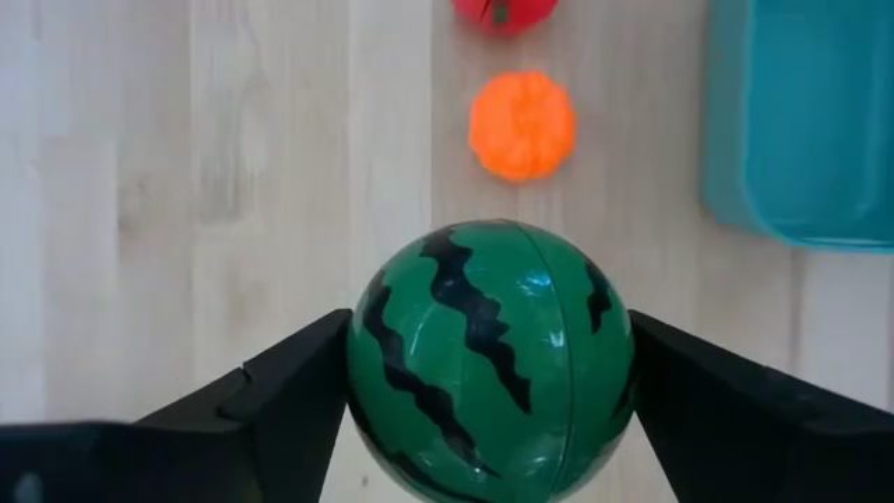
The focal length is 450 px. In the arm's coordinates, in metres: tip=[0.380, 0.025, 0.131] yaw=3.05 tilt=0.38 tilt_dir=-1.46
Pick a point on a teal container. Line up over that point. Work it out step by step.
Teal container: pixel (799, 106)
Where the gripper would land: (492, 334)
Gap right in the image ≈ 0.158 m
Gap up in the image ≈ 0.097 m
Image right, in the arm's axes = (cos(yaw), sin(yaw)) = (cos(3.05), sin(3.05)) = (-0.996, 0.091)
Image up, in the arm's axes = (-sin(yaw), cos(yaw)) = (-0.091, -0.996)
Move = gap right × image right + gap up × image up = 0.158 × (-0.996, 0.091) + 0.097 × (-0.091, -0.996) = (-0.166, -0.082) m
New position = tip + move = (0.380, 0.025) + (-0.166, -0.082) = (0.214, -0.057) m
Length of the move = √((-0.166)² + (-0.082)²) = 0.185 m
Lined up already (within 0.02 m)? 0.185 ≥ 0.02, so no
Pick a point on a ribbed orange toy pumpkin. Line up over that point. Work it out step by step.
Ribbed orange toy pumpkin: pixel (523, 113)
Where the gripper would land: (492, 334)
Gap right in the image ≈ 0.015 m
Gap up in the image ≈ 0.086 m
Image right, in the arm's axes = (cos(yaw), sin(yaw)) = (cos(3.05), sin(3.05)) = (-0.996, 0.091)
Image up, in the arm's axes = (-sin(yaw), cos(yaw)) = (-0.091, -0.996)
Move = gap right × image right + gap up × image up = 0.015 × (-0.996, 0.091) + 0.086 × (-0.091, -0.996) = (-0.023, -0.084) m
New position = tip + move = (0.380, 0.025) + (-0.023, -0.084) = (0.357, -0.059) m
Length of the move = √((-0.023)² + (-0.084)²) = 0.087 m
Lined up already (within 0.02 m)? 0.087 ≥ 0.02, so no
